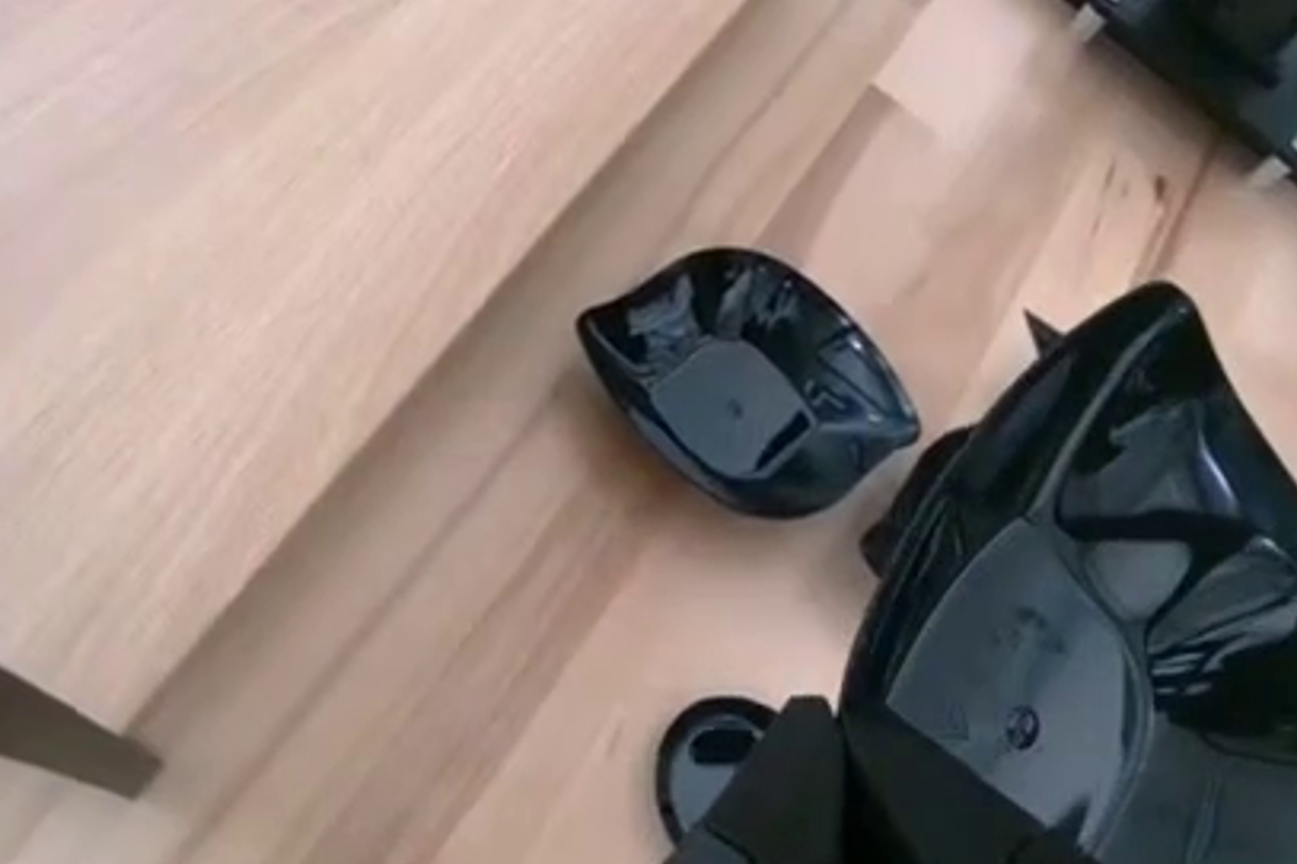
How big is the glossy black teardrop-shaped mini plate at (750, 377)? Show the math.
Real span ≈ 8.8 cm
Edges: (663, 268), (841, 496)
Apparent span = √((841 − 663)² + (496 − 268)²) = 289 px
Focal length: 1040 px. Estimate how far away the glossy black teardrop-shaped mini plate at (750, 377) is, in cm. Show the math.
Depth = focal length × real span ÷ apparent span = 1040 × 8.8 ÷ 289 = 31.7 cm
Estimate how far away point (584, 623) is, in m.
0.301
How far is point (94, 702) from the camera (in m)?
0.213
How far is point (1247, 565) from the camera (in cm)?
14.3
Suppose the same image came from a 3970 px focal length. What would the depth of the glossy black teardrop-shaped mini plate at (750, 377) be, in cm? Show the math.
Depth = focal length × real span ÷ apparent span = 3970 × 8.8 ÷ 289 = 120.9 cm
